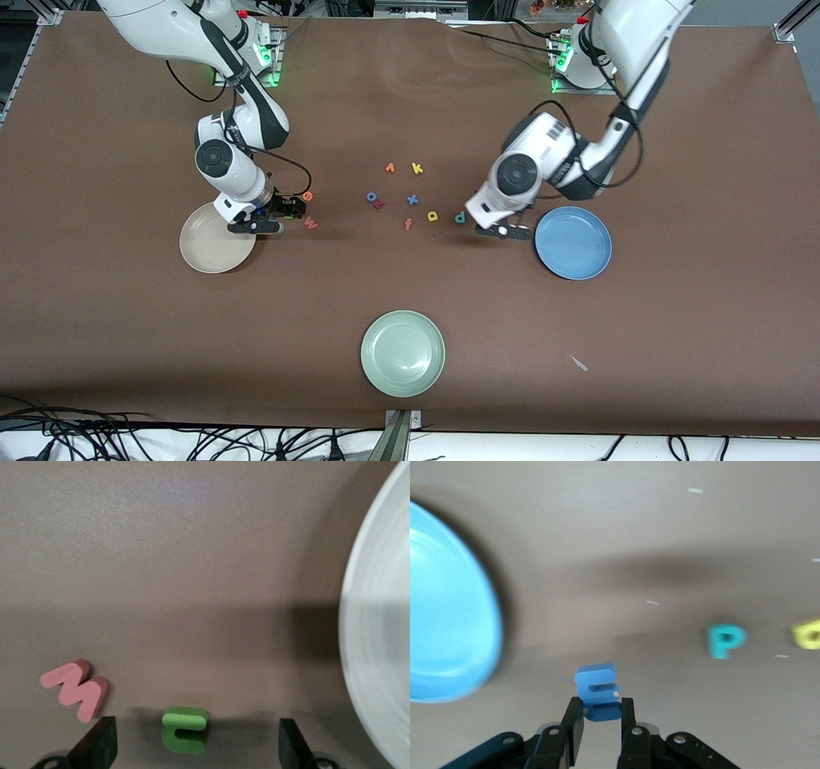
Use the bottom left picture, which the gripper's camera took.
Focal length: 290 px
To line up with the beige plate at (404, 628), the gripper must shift right.
